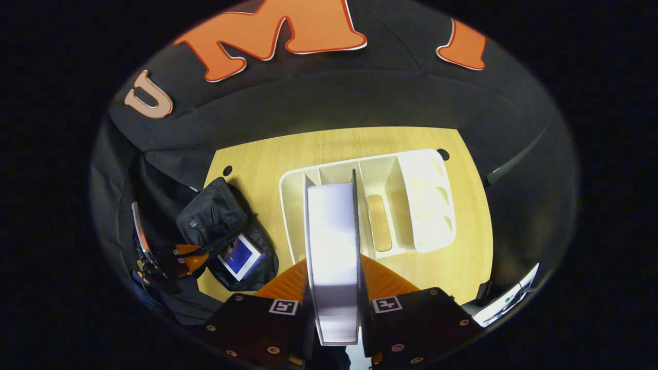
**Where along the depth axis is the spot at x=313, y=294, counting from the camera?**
98 mm

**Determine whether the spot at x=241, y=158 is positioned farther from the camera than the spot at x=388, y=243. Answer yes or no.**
yes

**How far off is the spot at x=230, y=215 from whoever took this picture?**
416 mm

